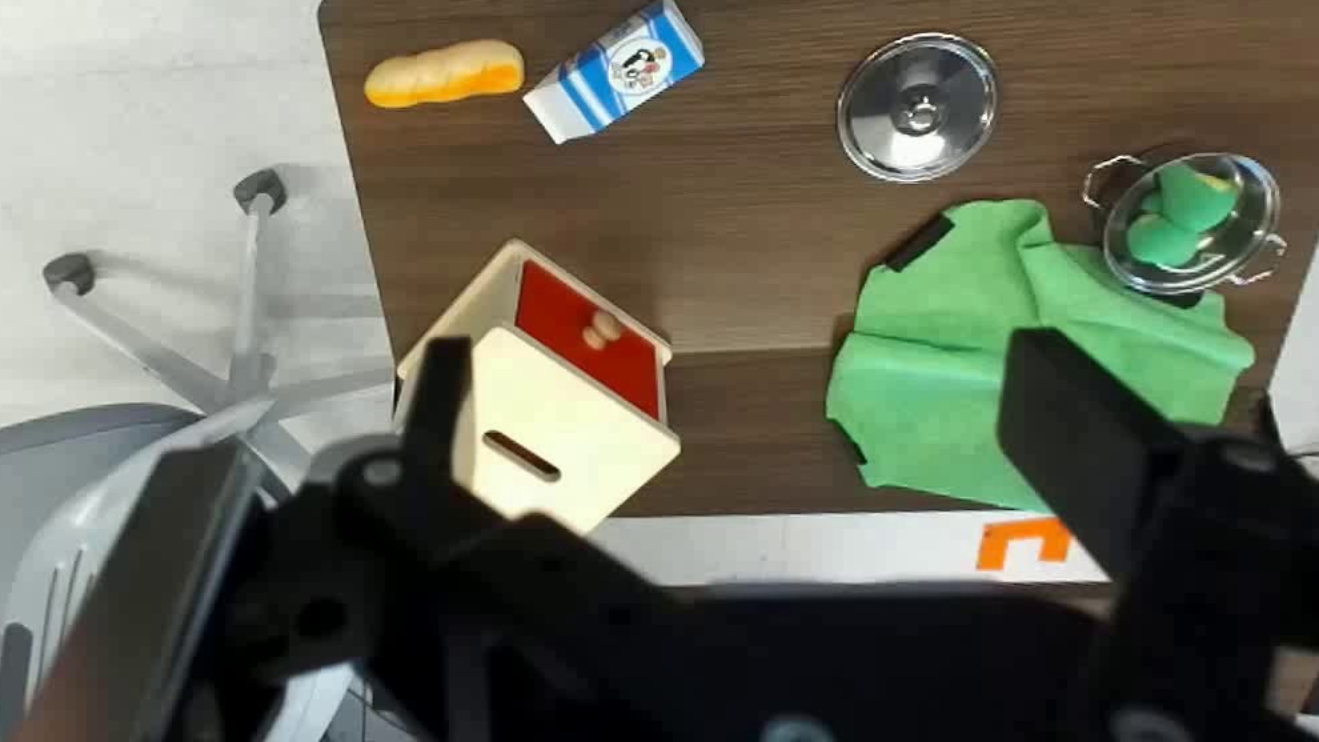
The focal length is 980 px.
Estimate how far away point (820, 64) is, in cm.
60.1
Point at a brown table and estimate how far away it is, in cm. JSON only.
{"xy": [750, 211], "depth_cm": 65.4}
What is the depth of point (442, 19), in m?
0.60
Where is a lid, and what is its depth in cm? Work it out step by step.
Pixel: (917, 107)
Edge pixels: (838, 107), (997, 107)
Size in pixels = 997 − 838 = 159 px
True size ≈ 9.7 cm
Depth = focal length × true size / size in pixels = 980 × 9.7 / 159 = 59.8 cm
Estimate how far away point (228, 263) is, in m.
1.58
